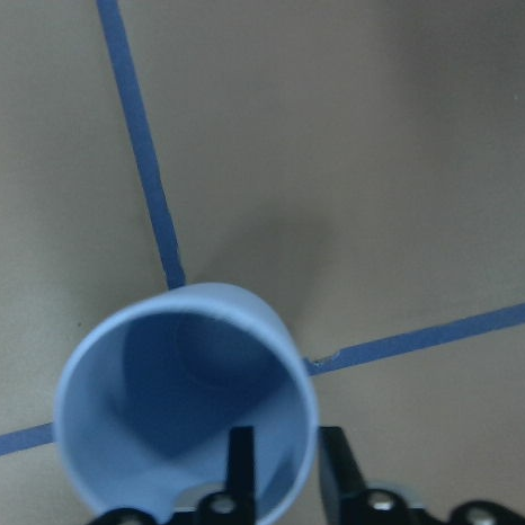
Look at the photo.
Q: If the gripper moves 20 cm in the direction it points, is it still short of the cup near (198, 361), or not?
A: no
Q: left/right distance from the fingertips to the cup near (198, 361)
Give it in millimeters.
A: left: 36
